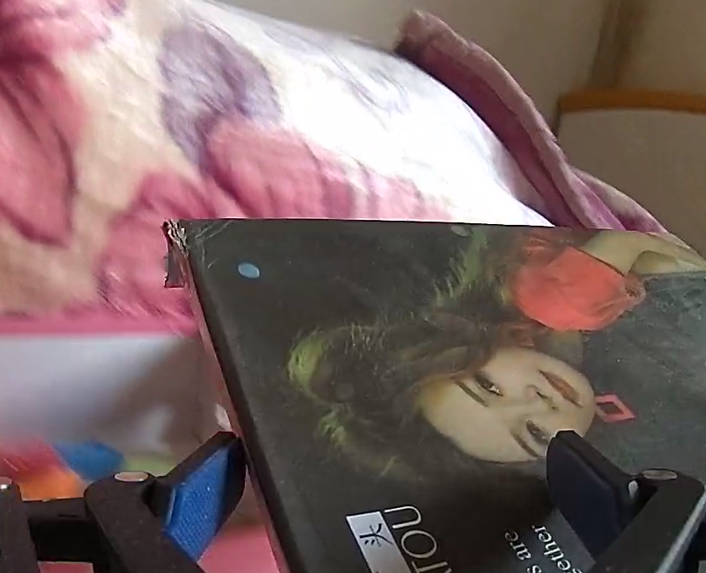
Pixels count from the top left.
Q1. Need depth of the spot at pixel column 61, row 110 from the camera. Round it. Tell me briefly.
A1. 45 centimetres or so.

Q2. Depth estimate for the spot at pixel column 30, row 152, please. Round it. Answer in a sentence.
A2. It's 44 centimetres away.

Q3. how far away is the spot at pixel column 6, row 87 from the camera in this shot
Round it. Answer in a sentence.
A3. It's 44 centimetres away.

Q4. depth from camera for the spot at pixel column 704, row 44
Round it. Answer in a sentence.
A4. I'd estimate 134 centimetres.

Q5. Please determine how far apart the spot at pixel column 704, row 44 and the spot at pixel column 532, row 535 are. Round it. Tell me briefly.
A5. Roughly 164 centimetres in a straight line.

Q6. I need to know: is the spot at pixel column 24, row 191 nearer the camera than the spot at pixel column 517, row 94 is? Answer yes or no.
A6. yes

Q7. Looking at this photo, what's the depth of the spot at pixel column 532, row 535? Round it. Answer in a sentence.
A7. That's 12 centimetres.

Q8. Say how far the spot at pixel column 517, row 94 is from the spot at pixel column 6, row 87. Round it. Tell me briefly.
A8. Looks like 63 centimetres.

